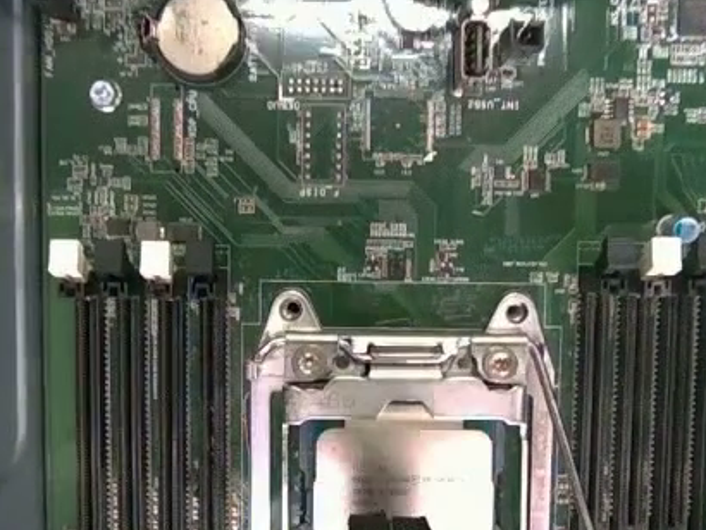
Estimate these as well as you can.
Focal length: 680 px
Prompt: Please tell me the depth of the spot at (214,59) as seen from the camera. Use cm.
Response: 16.5 cm

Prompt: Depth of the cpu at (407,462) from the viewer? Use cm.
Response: 16.6 cm

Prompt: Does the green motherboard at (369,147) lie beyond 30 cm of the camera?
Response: no

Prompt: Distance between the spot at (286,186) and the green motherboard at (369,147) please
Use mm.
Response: 23 mm

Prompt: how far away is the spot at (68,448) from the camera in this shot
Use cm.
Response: 17.3 cm

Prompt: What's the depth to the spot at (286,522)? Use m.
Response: 0.171 m

